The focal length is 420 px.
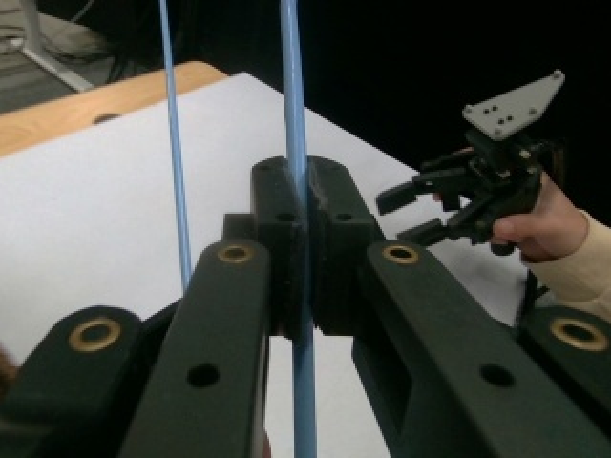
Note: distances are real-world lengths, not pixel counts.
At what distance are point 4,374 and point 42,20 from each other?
7.751ft

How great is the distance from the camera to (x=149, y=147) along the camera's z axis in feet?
1.550

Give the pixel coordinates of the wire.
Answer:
[294, 115]

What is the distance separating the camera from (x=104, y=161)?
434mm

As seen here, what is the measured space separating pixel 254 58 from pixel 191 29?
10.99 inches

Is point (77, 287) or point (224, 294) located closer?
point (224, 294)

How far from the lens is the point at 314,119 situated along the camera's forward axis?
62.6cm

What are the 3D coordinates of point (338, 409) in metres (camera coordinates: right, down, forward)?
(0.025, 0.138, 0.318)

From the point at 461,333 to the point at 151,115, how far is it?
1.750ft

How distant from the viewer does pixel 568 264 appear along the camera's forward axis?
15.94 inches

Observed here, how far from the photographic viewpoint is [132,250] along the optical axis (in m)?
0.363

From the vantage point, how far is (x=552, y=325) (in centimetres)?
6.6

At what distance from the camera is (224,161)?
0.494 meters

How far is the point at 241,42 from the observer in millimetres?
1498

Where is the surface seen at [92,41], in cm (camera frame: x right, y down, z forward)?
(-102.9, -91.1, 190.7)

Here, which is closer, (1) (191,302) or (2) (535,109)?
(1) (191,302)

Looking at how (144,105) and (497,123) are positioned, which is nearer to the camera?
(497,123)

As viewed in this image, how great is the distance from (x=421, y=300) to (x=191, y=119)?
52.4 cm
